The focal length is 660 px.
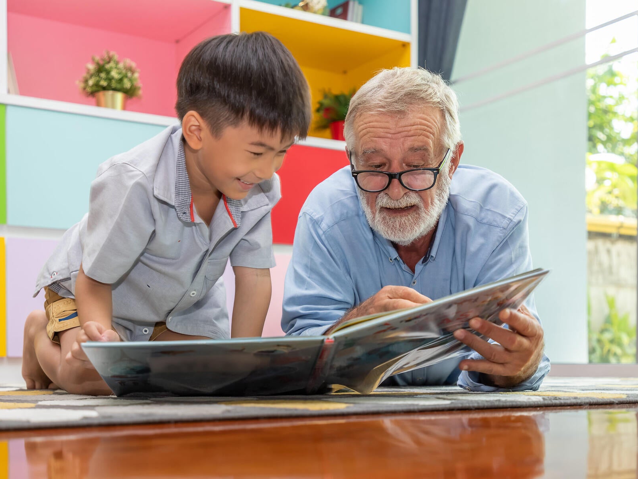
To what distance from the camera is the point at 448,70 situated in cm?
349

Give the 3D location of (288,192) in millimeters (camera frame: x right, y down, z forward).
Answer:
(-141, -213, 2978)

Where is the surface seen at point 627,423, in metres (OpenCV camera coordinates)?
(0.32, 0.19, 0.69)

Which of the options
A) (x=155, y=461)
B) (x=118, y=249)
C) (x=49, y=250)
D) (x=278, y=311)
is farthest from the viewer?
(x=278, y=311)

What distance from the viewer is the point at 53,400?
95cm

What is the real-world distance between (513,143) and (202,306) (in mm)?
2280

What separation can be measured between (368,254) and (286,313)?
0.23 metres

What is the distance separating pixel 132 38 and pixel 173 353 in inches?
111

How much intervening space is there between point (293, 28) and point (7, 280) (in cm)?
172

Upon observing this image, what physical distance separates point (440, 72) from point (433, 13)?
33 centimetres

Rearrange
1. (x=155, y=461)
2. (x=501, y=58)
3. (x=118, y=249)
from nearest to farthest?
(x=155, y=461), (x=118, y=249), (x=501, y=58)

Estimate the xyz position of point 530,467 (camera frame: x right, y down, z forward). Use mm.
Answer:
(134, 144, 418)

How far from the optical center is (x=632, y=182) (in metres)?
2.97

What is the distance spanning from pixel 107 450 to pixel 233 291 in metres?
2.25

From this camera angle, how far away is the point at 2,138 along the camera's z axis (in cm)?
241

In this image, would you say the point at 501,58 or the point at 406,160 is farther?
the point at 501,58

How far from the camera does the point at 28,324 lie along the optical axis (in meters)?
1.62

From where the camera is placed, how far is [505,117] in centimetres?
344

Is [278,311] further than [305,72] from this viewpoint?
No

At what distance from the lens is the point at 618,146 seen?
304 centimetres

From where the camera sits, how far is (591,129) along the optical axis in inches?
123

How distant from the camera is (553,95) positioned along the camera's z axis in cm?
322

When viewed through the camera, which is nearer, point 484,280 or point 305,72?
point 484,280
